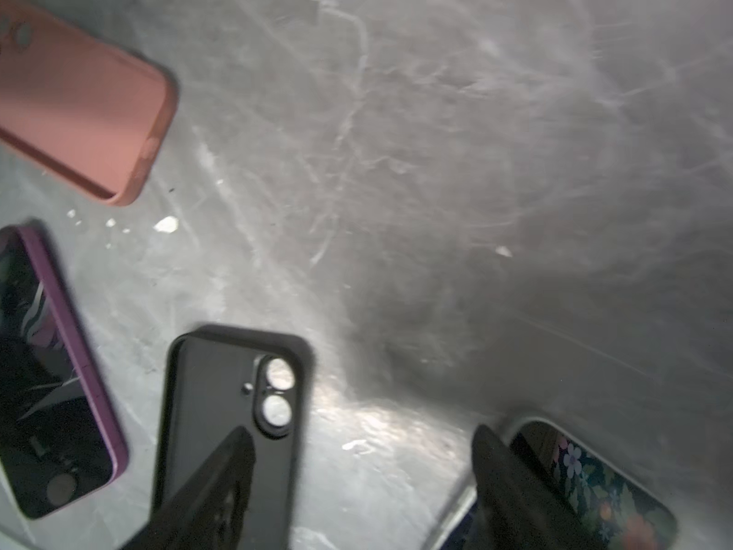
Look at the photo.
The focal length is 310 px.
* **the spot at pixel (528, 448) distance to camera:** 14 centimeters
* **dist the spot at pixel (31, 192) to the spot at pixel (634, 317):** 33 centimeters
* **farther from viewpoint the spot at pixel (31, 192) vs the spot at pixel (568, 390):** the spot at pixel (31, 192)
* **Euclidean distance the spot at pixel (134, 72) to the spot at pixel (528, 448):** 28 centimeters
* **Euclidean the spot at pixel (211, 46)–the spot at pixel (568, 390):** 24 centimeters
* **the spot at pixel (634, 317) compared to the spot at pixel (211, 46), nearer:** the spot at pixel (634, 317)
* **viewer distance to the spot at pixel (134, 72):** 17 centimeters
